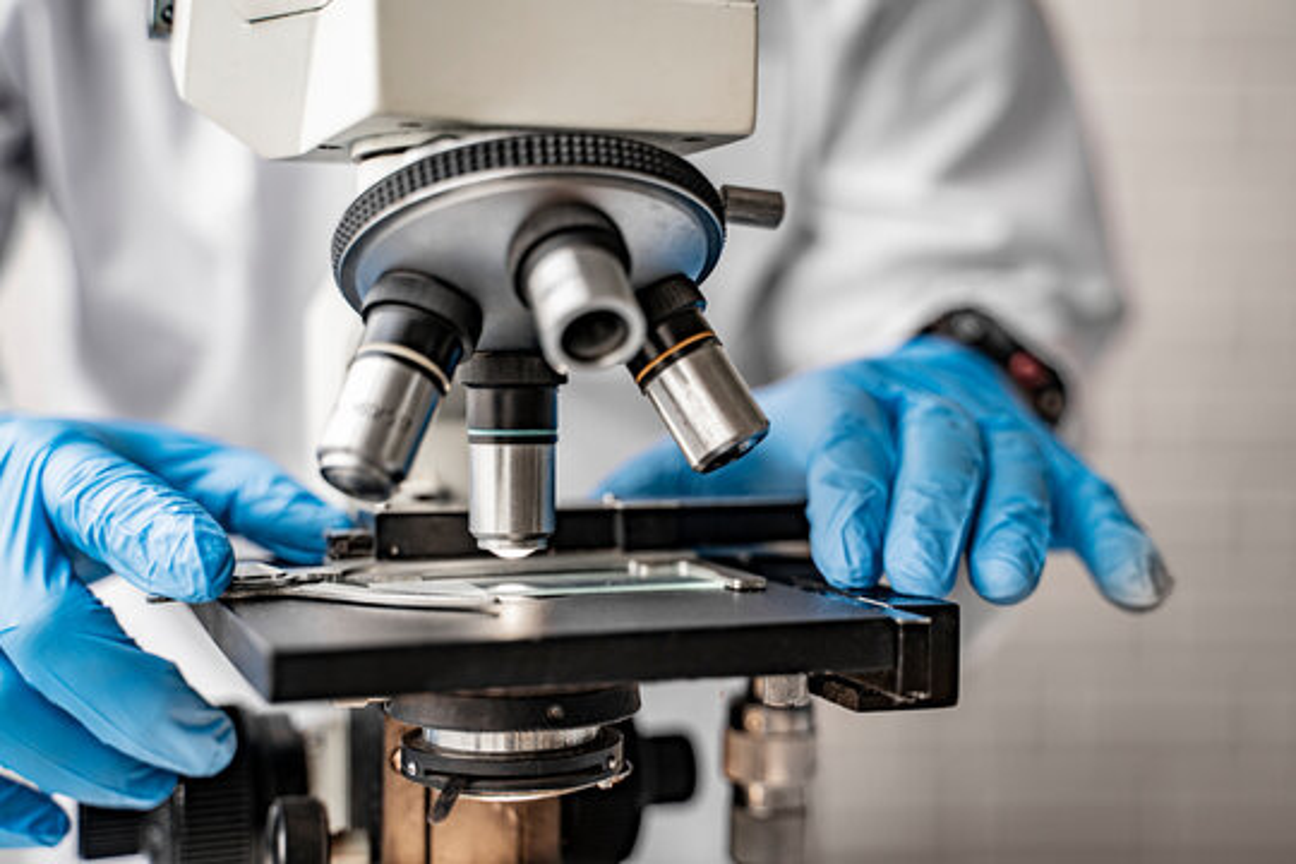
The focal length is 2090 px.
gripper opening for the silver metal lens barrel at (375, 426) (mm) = 19
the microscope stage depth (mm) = 450
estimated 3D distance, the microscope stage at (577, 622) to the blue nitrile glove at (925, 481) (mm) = 140
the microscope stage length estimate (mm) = 162
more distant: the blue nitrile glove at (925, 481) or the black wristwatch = black wristwatch
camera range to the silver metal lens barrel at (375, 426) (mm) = 426
